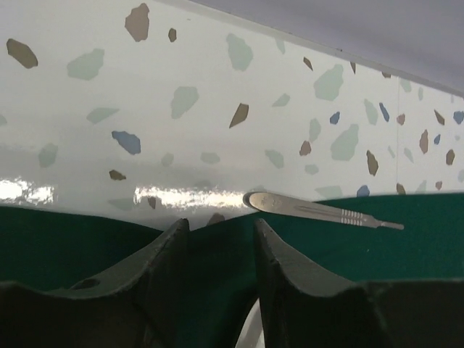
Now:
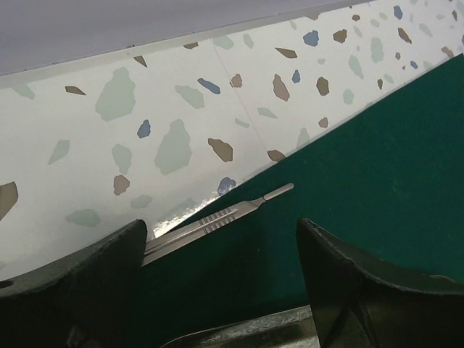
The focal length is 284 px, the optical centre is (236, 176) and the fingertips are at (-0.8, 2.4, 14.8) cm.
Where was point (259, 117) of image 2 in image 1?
[402, 155]
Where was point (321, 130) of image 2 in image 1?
[435, 189]
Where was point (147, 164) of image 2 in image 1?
[326, 144]
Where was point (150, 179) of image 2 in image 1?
[323, 156]
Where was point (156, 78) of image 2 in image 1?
[357, 86]
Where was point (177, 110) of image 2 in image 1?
[359, 117]
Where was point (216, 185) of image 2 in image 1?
[358, 187]
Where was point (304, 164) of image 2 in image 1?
[416, 207]
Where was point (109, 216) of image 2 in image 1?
[289, 166]
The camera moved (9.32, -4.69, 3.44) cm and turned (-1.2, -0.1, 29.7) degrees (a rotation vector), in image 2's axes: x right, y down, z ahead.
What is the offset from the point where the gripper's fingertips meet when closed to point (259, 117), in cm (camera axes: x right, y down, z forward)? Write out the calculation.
Match in image 1: (402, 155)
Lens distortion: small
Corrected for the turn = (402, 155) rotated by (1.2, 0.1, -29.7) degrees = (370, 69)
Shift in x = 370 - 259 = 111 px
Pixels from centre = 370 - 236 = 134 px
Depth = (focal length * move right - pixels from centre * move ahead) / shift = (284 * 9.32 - 134 * 3.44) / 111 = (2646.88 - 460.96) / 111 = 2185.92 / 111 = 19.7 cm
Right of the camera = (x - centre x) * depth / focal length = (259 - 236) * 19.7 / 284 = 1.6 cm
Down from the camera = (y - centre y) * depth / focal length = (117 - 176) * 19.7 / 284 = -4.1 cm
Offset = (right, down, depth) - fingertips = (1.6, -4.1, 19.7) - (-0.8, 2.4, 14.8) = (2.4, -6.5, 4.9) cm
Between the fingers? no
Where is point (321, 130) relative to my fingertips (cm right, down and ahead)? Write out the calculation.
Match in image 1: (435, 189)
Lens distortion: small
Corrected for the turn = (435, 189) rotated by (1.2, 0.1, -29.7) degrees = (415, 83)
Shift in x = 415 - 321 = 94 px
Pixels from centre = 415 - 236 = 179 px
Depth = (focal length * move right - pixels from centre * move ahead) / shift = (284 * 9.32 - 179 * 3.44) / 94 = (2646.88 - 615.76) / 94 = 2031.12 / 94 = 21.6 cm
Right of the camera = (x - centre x) * depth / focal length = (321 - 236) * 21.6 / 284 = 6.5 cm
Down from the camera = (y - centre y) * depth / focal length = (130 - 176) * 21.6 / 284 = -3.5 cm
Offset = (right, down, depth) - fingertips = (6.5, -3.5, 21.6) - (-0.8, 2.4, 14.8) = (7.3, -5.9, 6.8) cm
Between the fingers? no
